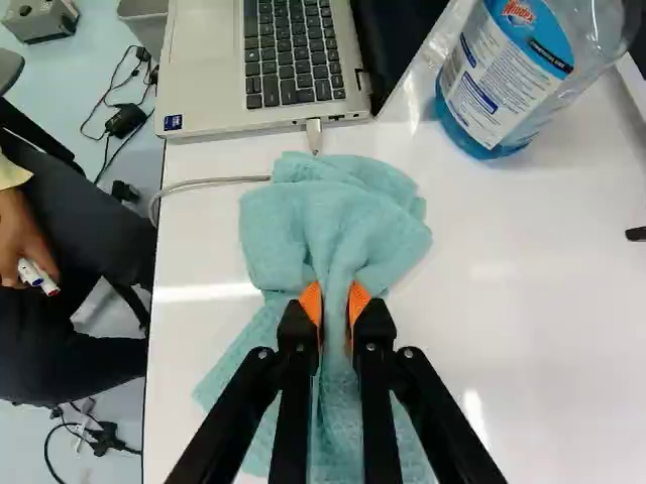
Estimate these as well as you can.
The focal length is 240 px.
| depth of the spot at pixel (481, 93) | 19 centimetres |
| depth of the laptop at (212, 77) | 26 centimetres |
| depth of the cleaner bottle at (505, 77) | 17 centimetres |
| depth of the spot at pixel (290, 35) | 27 centimetres |
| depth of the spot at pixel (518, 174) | 24 centimetres |
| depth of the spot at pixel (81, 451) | 84 centimetres |
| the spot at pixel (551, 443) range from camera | 18 centimetres |
